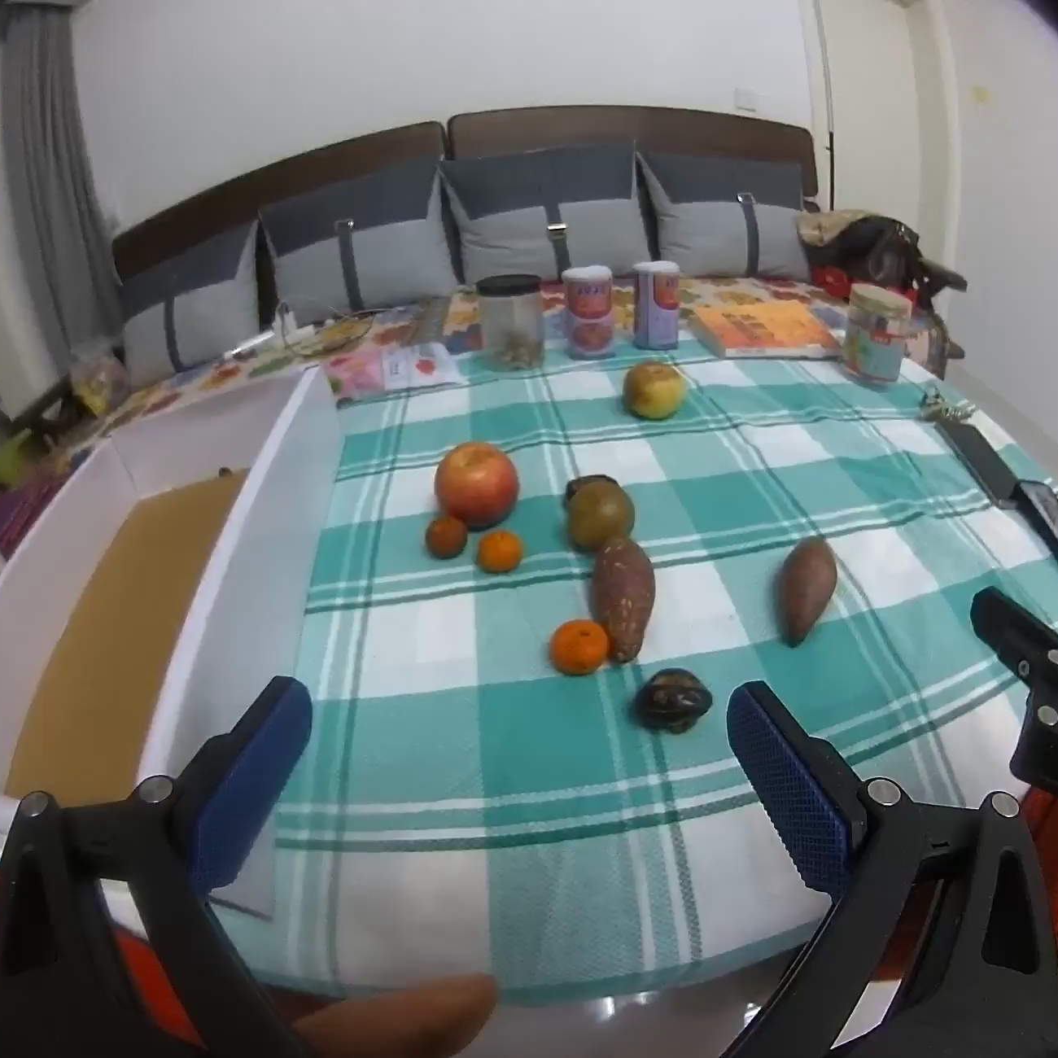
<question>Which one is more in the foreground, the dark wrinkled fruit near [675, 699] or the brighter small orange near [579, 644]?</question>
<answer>The dark wrinkled fruit.</answer>
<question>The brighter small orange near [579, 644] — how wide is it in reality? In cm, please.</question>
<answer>3.3 cm.</answer>
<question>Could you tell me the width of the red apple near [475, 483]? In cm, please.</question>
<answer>6.5 cm.</answer>
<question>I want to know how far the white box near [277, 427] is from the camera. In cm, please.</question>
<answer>36.7 cm.</answer>
